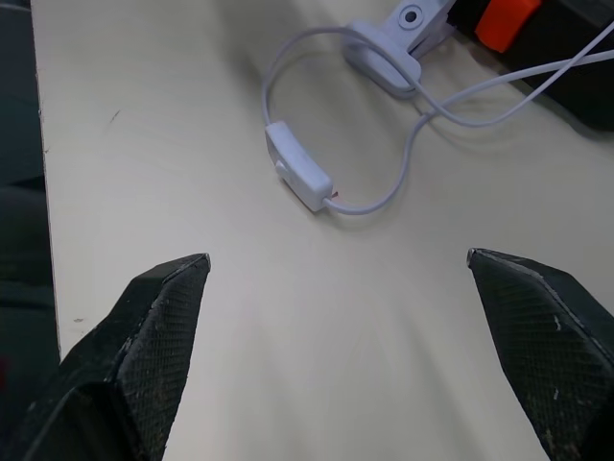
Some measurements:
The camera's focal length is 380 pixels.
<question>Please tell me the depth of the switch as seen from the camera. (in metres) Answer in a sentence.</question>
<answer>It's about 0.216 m away.</answer>
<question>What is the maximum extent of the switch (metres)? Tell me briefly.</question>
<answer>About 0.056 m, I think.</answer>
